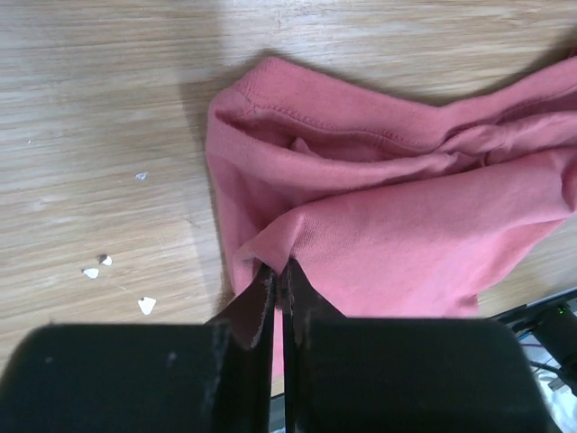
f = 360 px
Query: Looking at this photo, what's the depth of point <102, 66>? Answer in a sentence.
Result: The camera is 4.4 inches from point <102, 66>.
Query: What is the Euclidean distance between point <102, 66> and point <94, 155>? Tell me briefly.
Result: Roughly 1.3 inches.
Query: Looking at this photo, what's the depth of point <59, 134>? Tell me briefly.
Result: About 4.8 inches from the camera.
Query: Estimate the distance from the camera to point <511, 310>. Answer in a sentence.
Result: That's 18.8 inches.
